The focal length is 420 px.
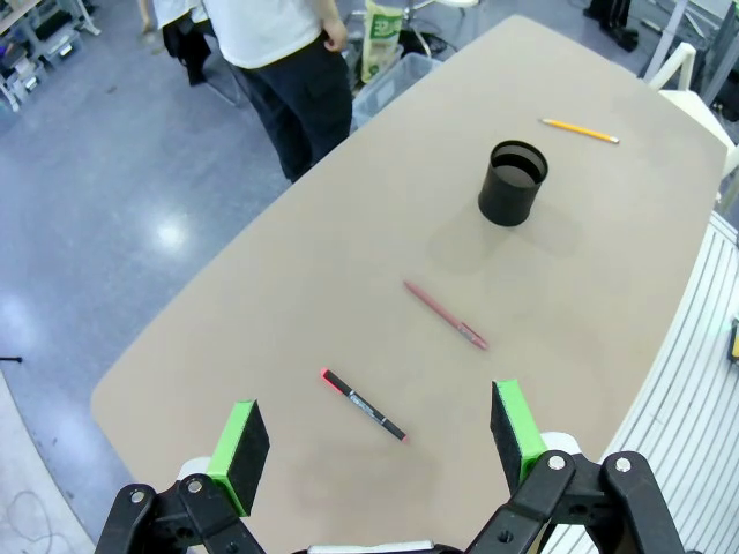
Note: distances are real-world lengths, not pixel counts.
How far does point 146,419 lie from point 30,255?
6.816ft

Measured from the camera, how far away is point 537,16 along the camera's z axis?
7.257 feet

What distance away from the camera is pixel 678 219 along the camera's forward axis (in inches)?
23.13

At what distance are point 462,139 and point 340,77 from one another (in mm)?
675

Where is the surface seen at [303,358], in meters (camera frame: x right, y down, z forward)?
(-0.091, 0.092, 0.536)

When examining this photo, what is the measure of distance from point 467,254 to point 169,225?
1614 mm

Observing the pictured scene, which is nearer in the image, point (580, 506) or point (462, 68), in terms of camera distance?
point (580, 506)

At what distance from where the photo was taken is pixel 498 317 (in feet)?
1.78

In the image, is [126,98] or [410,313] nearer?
[410,313]

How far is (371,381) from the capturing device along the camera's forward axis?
1.706 feet

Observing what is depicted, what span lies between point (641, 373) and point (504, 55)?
26.15 inches

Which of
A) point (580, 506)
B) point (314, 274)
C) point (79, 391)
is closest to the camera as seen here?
point (580, 506)

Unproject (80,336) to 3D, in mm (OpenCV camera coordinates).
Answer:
(-1339, 222, 1580)

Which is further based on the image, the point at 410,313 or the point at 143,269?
the point at 143,269

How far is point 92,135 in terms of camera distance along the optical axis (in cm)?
208.8

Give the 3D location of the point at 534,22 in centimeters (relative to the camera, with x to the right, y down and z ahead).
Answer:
(38.5, -63.5, 81.0)

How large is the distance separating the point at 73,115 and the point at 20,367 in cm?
176.2

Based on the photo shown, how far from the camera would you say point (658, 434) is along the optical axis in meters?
0.58

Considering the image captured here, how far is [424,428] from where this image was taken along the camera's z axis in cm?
49.3

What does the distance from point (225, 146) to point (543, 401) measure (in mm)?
1916

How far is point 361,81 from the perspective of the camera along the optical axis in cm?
182.1

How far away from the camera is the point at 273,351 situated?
21.35 inches

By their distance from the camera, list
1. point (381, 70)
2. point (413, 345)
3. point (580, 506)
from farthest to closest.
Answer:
point (381, 70) → point (413, 345) → point (580, 506)
